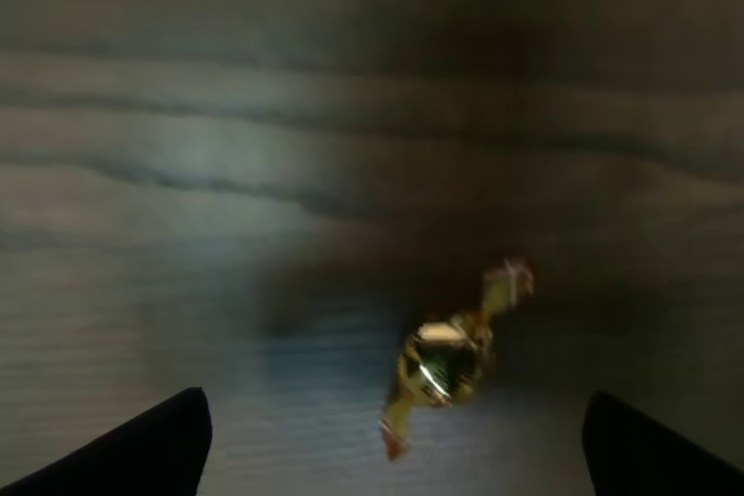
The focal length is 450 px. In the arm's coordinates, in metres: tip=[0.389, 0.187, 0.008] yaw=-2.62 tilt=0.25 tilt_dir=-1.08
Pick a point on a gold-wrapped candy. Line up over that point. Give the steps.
Gold-wrapped candy: pixel (445, 361)
Spot straight below the gripper: (402, 364)
Offset right in the picture ≈ 0.010 m
Offset up in the picture ≈ 0.002 m
Picture right, in the arm's axes = (cos(yaw), sin(yaw)) = (cos(-2.62), sin(-2.62)) = (-0.867, -0.498)
Picture up, in the arm's axes = (-sin(yaw), cos(yaw)) = (0.498, -0.867)
Move = offset right · picture right + offset up · picture up = 0.010 · (-0.867, -0.498) + 0.002 · (0.498, -0.867) = (-0.008, -0.007) m
Target = tip + move = (0.389, 0.187) + (-0.008, -0.007) = (0.381, 0.180) m
Distance to move = √((-0.008)² + (-0.007)²) = 0.011 m
Lined up already (within 0.02 m)? 0.011 < 0.02, so yes
